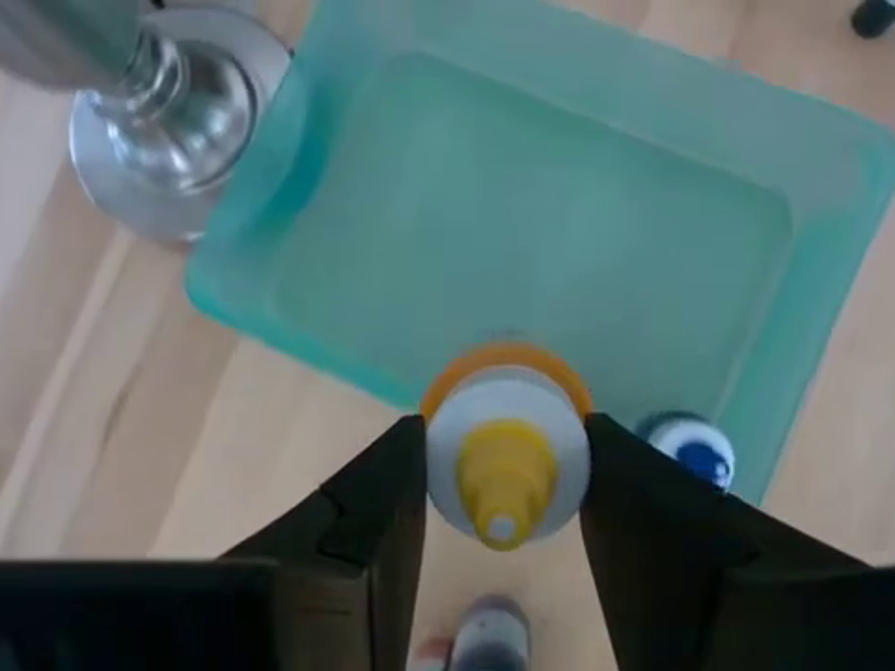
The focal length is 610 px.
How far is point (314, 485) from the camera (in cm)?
31.5
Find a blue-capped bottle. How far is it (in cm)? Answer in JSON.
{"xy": [698, 453], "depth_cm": 20.2}
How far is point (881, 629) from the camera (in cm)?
3.7
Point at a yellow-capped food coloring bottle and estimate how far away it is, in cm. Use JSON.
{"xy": [500, 466], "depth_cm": 8.9}
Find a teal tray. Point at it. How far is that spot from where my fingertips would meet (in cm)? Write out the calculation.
Where the fingertips would meet: pixel (505, 447), depth ≈ 11.0 cm
Teal tray: pixel (819, 168), depth ≈ 31.1 cm
Ahead = object depth - fingertip depth = 31.1 - 11.0 = 20.1 cm
Right of the fingertips ≈ 18.2 cm
Down from the fingertips ≈ -10.9 cm
Straight-line distance = sqrt(ahead^2 + right^2 + down^2) = sqrt(20.1^2 + 18.2^2 + (-10.9)^2) = 29.2 cm
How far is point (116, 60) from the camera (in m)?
0.225
